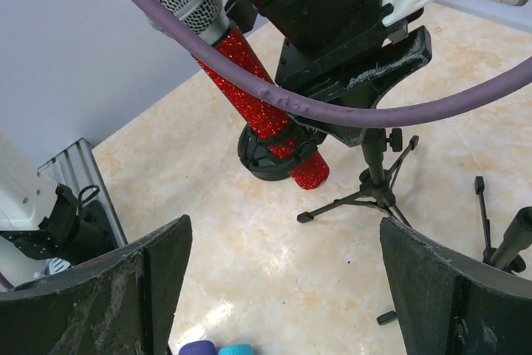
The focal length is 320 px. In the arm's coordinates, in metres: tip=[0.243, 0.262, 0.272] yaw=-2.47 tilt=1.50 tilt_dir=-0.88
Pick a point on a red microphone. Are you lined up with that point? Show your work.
Red microphone: pixel (201, 14)
Going straight down, the gripper lands at: (351, 331)
Offset right in the image ≈ -0.041 m
Offset up in the image ≈ 0.123 m
Image right, in the arm's axes = (cos(yaw), sin(yaw)) = (cos(-2.47), sin(-2.47)) = (-0.783, -0.622)
Image up, in the arm's axes = (-sin(yaw), cos(yaw)) = (0.622, -0.783)
Move = offset right * image right + offset up * image up = -0.041 * (-0.783, -0.622) + 0.123 * (0.622, -0.783) = (0.109, -0.071) m
New position = tip + move = (0.243, 0.262) + (0.109, -0.071) = (0.352, 0.191) m
Distance to move = sqrt(0.109^2 + (-0.071)^2) = 0.130 m
Lined up (within 0.02 m)? 0.130 >= 0.02, so no
